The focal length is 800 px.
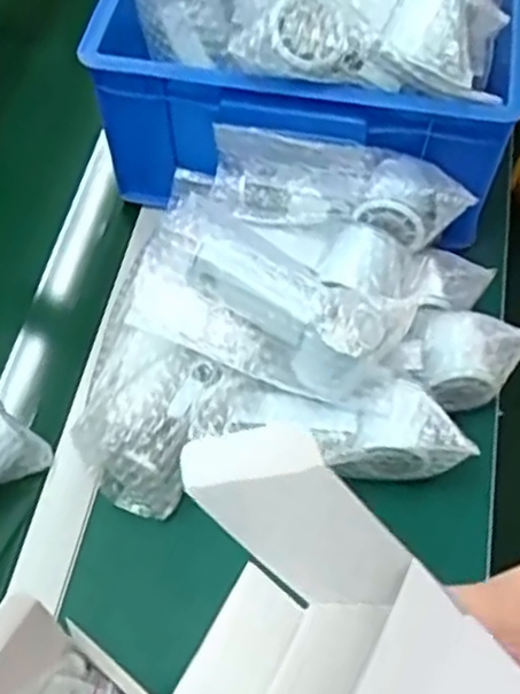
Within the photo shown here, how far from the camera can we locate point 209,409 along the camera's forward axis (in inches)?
22.12

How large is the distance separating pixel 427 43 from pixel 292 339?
0.230m

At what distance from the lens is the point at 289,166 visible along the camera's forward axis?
2.103 feet

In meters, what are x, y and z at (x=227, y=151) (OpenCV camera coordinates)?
(-0.026, -0.157, 0.648)

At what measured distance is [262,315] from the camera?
1.912 ft

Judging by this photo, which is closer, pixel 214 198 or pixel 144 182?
pixel 214 198

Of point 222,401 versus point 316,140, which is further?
point 316,140

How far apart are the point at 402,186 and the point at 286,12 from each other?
15.0cm

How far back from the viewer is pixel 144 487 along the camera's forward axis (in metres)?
0.574

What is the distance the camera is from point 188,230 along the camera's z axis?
58.9 centimetres

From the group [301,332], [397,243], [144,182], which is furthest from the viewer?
[144,182]

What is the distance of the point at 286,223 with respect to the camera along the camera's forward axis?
25.09 inches

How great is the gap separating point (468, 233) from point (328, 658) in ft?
1.654

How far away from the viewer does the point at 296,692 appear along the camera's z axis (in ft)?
0.912

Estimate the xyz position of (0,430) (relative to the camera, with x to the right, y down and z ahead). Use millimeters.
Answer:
(-189, 61, 579)

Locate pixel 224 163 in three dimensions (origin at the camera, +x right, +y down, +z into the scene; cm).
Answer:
(-2.9, -14.9, 65.9)

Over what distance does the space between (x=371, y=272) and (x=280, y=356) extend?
0.297 feet

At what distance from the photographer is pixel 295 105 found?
613mm

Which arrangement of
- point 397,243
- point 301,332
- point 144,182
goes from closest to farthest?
point 301,332, point 397,243, point 144,182

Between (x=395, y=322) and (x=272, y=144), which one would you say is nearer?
(x=395, y=322)

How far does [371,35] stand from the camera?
1.928ft

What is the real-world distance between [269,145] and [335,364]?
195mm

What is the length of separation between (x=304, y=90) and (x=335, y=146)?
4.9cm
